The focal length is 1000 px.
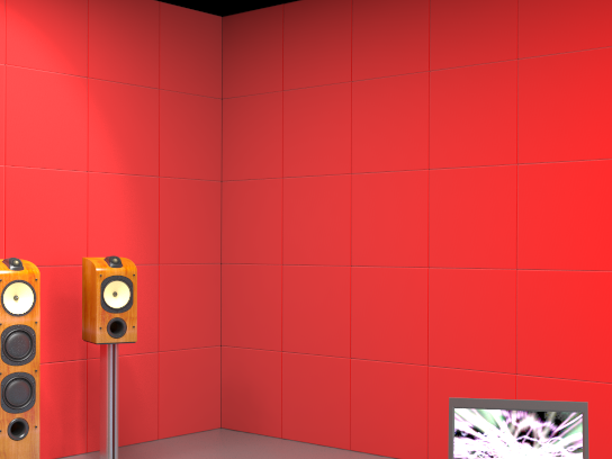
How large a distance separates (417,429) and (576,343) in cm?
100

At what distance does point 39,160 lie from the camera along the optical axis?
5080 mm

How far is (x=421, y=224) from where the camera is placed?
5111 mm

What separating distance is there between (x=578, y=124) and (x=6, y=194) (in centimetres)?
277

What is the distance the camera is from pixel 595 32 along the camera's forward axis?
178 inches

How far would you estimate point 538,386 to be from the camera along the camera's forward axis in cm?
467

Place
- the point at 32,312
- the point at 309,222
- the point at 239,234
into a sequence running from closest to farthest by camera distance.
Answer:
the point at 32,312 < the point at 309,222 < the point at 239,234

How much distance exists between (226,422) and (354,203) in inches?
64.0

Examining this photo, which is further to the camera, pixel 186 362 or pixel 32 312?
pixel 186 362

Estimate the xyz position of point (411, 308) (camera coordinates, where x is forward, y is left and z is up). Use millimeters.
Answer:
(5143, -542, -410)

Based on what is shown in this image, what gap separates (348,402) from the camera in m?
5.40

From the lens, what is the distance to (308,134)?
562 cm

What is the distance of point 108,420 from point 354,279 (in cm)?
151

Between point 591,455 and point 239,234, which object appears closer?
point 591,455

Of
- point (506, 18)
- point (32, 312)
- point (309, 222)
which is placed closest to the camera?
point (32, 312)

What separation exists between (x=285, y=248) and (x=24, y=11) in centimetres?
190

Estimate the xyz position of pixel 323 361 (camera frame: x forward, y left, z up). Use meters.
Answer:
(5.52, -0.10, -0.73)

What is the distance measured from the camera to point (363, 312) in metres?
5.34

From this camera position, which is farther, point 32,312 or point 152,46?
point 152,46

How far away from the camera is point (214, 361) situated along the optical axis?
600cm

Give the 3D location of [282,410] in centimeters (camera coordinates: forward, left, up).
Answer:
(571, 13, -104)

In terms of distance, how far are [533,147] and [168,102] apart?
2158 millimetres

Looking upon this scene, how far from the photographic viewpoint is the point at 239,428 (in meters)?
5.94
